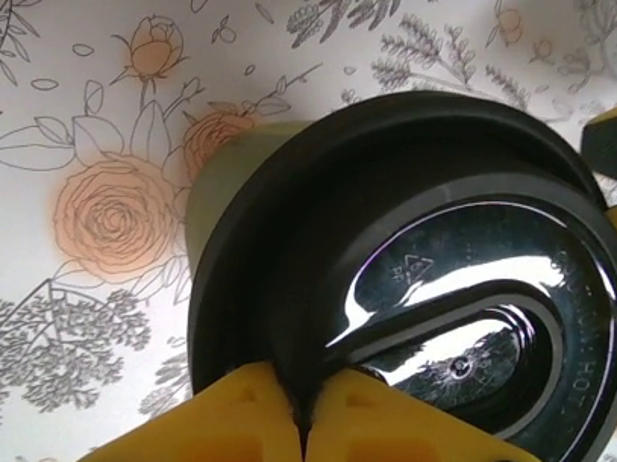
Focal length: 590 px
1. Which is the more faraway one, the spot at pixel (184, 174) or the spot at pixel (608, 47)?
The spot at pixel (608, 47)
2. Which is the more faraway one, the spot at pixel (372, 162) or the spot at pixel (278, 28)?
The spot at pixel (278, 28)
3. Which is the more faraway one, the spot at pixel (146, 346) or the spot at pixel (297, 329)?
The spot at pixel (146, 346)
